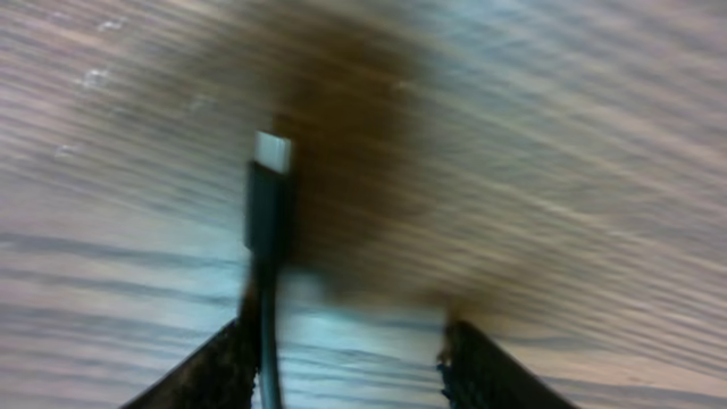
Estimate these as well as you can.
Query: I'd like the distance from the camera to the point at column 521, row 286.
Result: approximately 9.3 centimeters
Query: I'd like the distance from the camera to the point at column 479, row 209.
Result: approximately 8.6 centimeters
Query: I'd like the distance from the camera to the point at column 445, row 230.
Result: approximately 8.8 centimeters
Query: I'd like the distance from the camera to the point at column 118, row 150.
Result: approximately 8.3 centimeters
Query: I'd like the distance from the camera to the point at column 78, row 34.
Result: approximately 7.5 centimeters
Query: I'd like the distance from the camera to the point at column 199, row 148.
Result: approximately 8.2 centimeters
